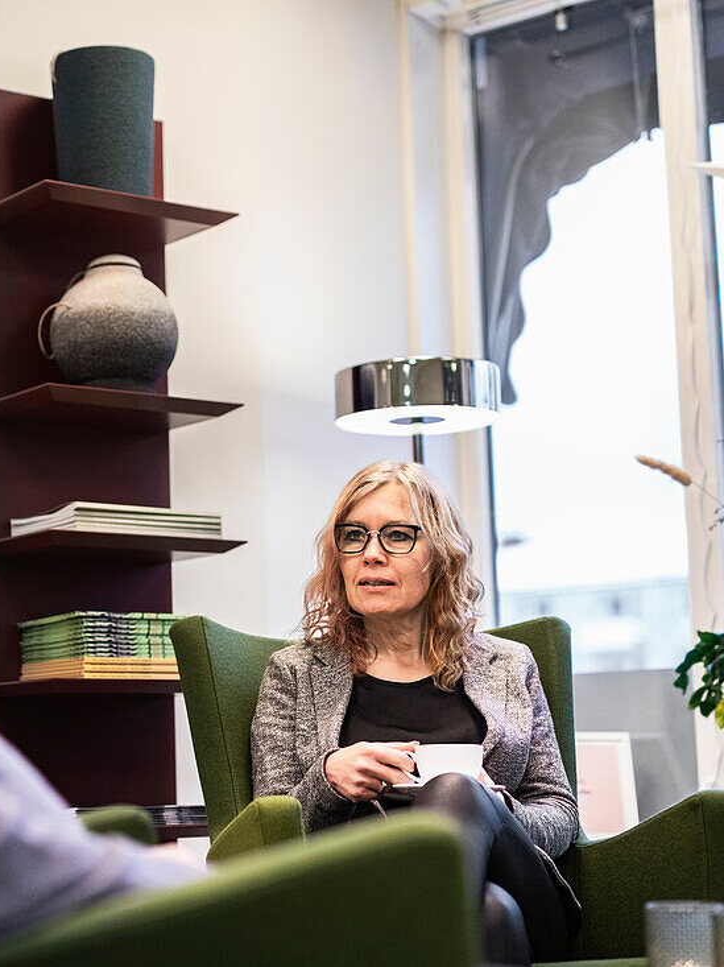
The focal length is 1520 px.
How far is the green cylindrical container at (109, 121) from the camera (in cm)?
365.6
